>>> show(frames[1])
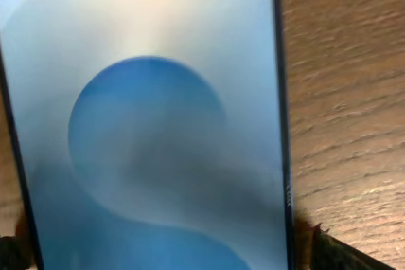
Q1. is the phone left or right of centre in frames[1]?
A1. Left.

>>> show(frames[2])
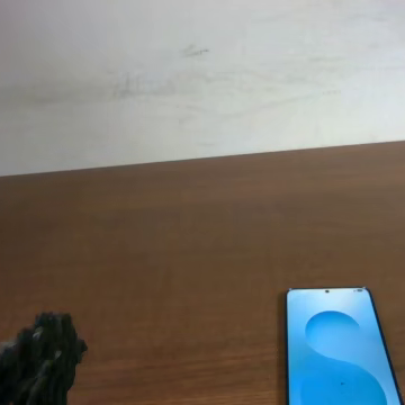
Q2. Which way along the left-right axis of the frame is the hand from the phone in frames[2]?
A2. Left.

